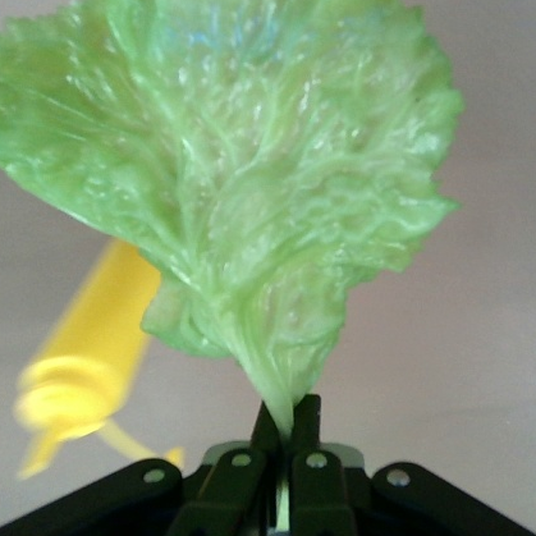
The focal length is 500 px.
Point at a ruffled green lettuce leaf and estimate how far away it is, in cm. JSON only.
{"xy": [228, 165], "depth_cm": 11.3}
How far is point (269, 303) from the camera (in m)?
0.132
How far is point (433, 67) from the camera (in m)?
0.117
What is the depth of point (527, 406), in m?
0.480
